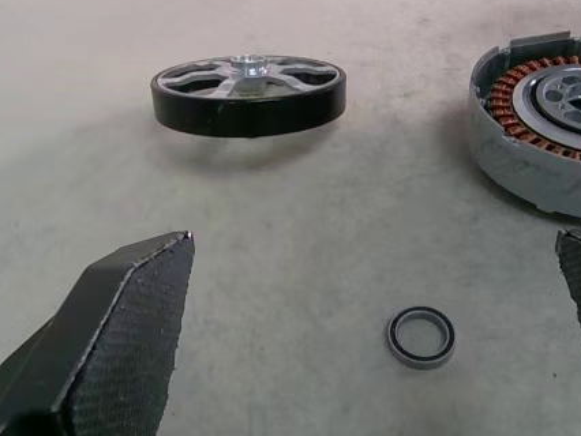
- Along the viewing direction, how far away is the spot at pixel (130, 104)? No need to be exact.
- ~27 cm
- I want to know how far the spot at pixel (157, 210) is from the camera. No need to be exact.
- ~21 cm
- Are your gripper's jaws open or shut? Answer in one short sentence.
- The jaws are open.
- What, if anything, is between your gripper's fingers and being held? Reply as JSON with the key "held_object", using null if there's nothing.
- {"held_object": null}
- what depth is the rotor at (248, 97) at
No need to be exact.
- ~20 cm
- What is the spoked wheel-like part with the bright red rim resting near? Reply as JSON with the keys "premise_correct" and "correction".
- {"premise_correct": false, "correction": "The spoked wheel-like part has a black rim, not a bright red one."}
